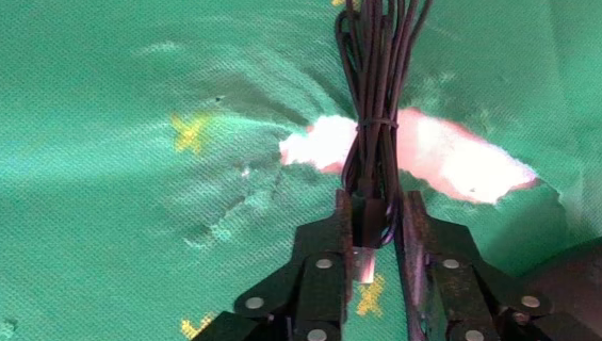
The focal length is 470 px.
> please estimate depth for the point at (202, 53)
around 20.4 centimetres
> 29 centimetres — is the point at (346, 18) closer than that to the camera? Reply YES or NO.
YES
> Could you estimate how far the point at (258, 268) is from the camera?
around 19.0 centimetres
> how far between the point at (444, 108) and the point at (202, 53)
around 10.9 centimetres
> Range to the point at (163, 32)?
around 20.4 centimetres
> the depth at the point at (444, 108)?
around 21.0 centimetres
